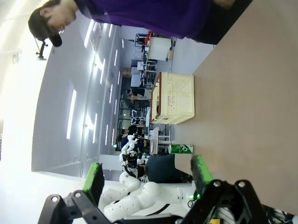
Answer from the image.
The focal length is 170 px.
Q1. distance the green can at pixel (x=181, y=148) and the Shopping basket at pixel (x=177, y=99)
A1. 28.6 centimetres

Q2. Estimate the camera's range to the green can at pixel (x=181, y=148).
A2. 93.4 centimetres

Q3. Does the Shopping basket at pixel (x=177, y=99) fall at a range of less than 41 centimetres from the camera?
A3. no

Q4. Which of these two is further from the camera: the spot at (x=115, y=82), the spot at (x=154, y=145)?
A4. the spot at (x=115, y=82)

